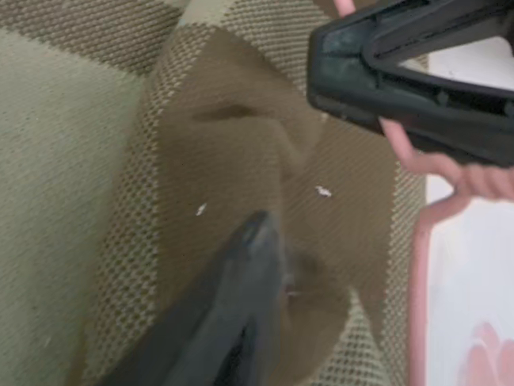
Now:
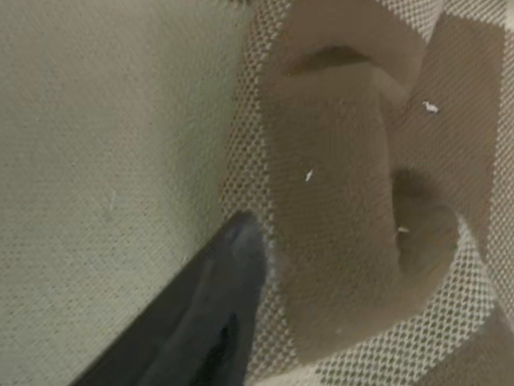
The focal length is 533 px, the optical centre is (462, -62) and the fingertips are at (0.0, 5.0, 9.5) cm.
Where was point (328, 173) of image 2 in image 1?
[221, 207]
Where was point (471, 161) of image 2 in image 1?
[365, 248]
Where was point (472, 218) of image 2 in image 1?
[365, 299]
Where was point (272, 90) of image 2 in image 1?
[171, 131]
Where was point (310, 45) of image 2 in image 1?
[211, 98]
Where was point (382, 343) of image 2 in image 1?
out of view
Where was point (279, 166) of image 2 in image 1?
[170, 205]
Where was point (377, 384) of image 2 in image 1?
out of view
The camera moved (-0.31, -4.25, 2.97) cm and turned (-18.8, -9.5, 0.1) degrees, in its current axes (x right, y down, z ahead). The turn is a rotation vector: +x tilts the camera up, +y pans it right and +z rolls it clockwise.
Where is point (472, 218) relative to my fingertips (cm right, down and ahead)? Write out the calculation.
Match in image 1: (365, 299)
Lens distortion: small
With the camera's turn undone = (365, 299) rotated by (18.8, 9.5, -0.1) degrees = (463, 81)
Disparity in y = 81 - 218 = -137 px
Pixels from centre = 81 - (-62) = 143 px
Depth = (focal length * move down - pixels from centre * move ahead) / disparity = (533 * (-4.25) - 143 * 2.97) / (-137) = (-2265.25 - 424.71) / (-137) = -2689.96 / (-137) = 19.6 cm
Right of the camera ≈ 0.4 cm
Down from the camera ≈ 9.7 cm
Offset = (right, down, depth) - fingertips = (0.4, 9.7, 19.6) - (0.0, 5.0, 9.5) = (0.4, 4.7, 10.1) cm
Is that point where the fingertips would close? no
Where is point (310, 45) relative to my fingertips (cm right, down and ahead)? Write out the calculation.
Match in image 1: (211, 98)
Lens distortion: small
With the camera's turn undone = (211, 98) rotated by (18.8, 9.5, -0.1) degrees = (320, -85)
Disparity in y = -85 - 45 = -130 px
Pixels from centre = -85 - (-62) = -23 px
Depth = (focal length * move down - pixels from centre * move ahead) / disparity = (533 * (-4.25) - (-23) * 2.97) / (-130) = (-2265.25 - (-68.31)) / (-130) = -2196.94 / (-130) = 16.9 cm
Right of the camera ≈ -4.8 cm
Down from the camera ≈ 3.2 cm
Offset = (right, down, depth) - fingertips = (-4.8, 3.2, 16.9) - (0.0, 5.0, 9.5) = (-4.8, -1.8, 7.4) cm
Is that point where the fingertips would close? no
